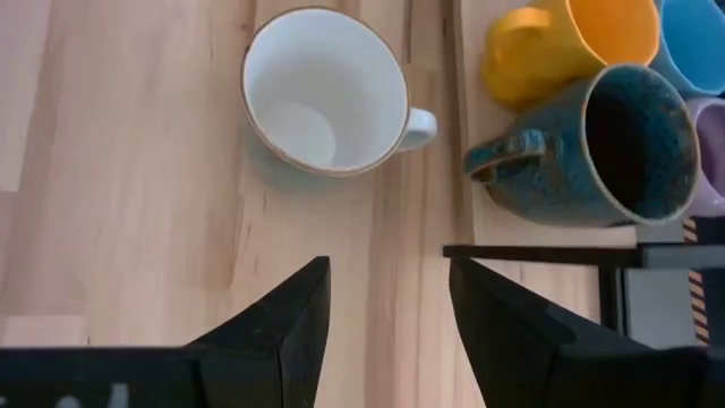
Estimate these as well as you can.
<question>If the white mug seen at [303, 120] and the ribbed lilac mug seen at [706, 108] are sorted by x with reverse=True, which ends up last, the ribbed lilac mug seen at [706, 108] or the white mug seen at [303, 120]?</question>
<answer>The white mug</answer>
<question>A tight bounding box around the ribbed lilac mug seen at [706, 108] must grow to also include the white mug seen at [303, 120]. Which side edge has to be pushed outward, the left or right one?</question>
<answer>Left</answer>
